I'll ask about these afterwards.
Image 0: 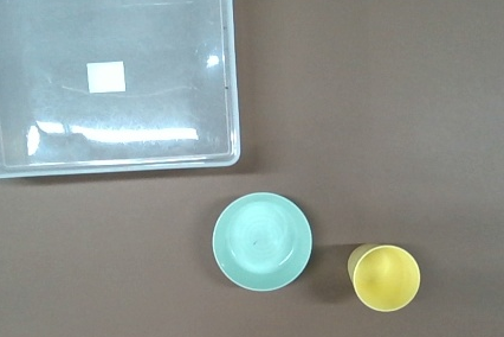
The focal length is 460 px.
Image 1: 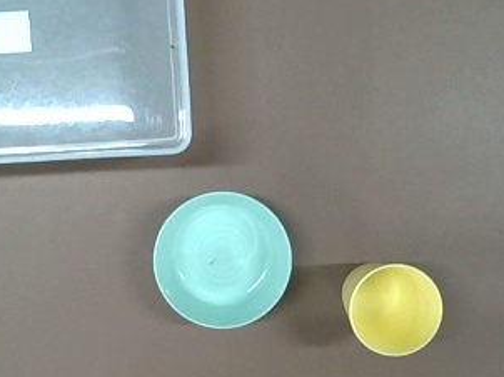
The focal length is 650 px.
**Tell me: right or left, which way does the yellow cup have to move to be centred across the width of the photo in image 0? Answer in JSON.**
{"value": "left"}

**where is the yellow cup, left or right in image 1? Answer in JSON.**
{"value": "right"}

